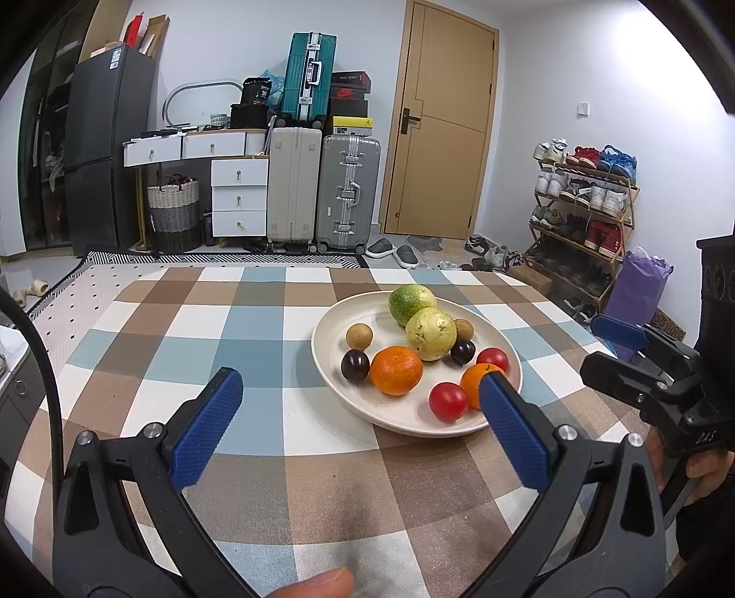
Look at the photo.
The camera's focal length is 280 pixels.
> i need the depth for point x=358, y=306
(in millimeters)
358 millimeters
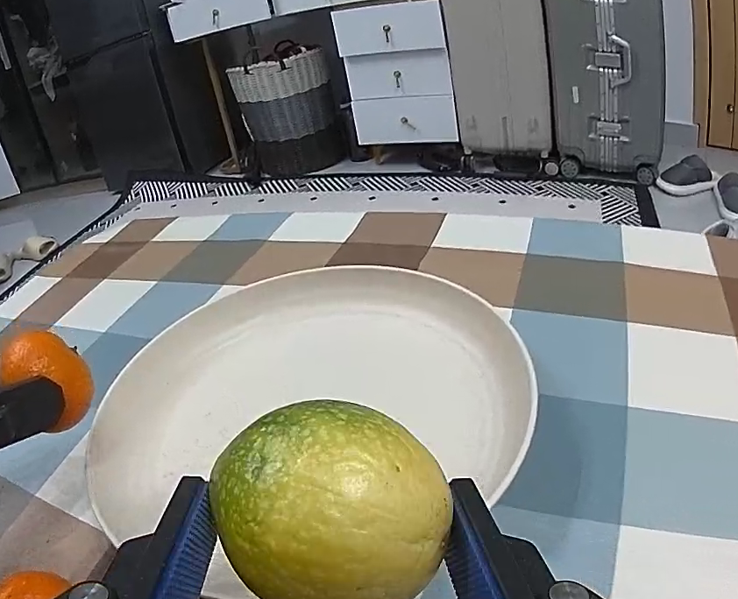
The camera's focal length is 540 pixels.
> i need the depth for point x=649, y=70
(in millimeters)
1363 millimeters
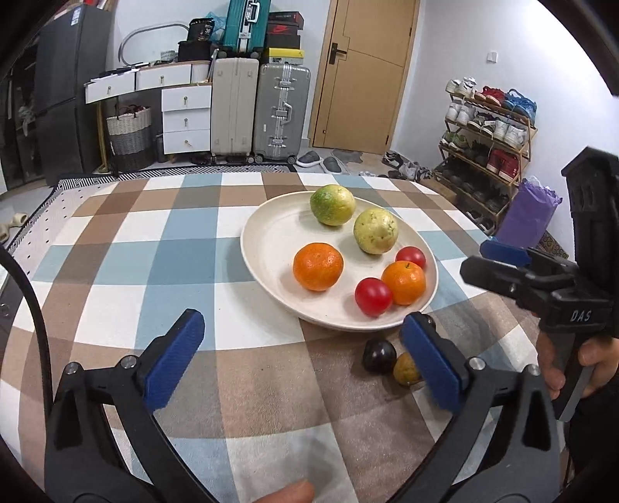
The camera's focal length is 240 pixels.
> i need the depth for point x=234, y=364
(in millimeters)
164 millimeters
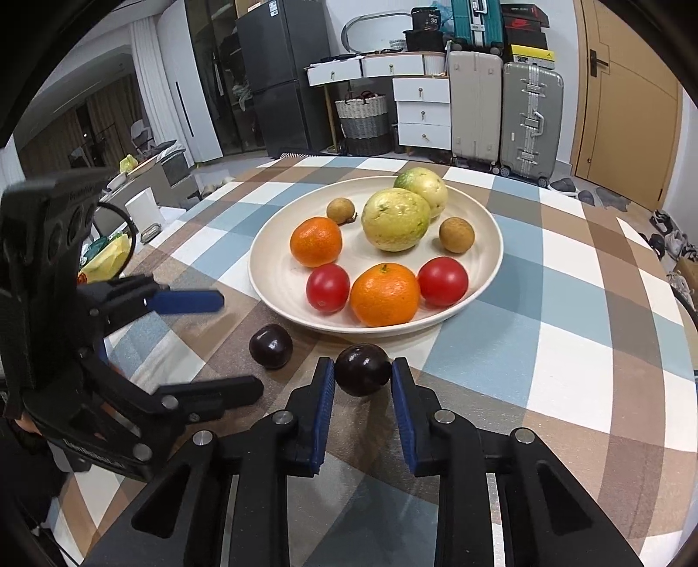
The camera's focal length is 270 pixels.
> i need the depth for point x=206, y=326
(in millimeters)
193 millimeters
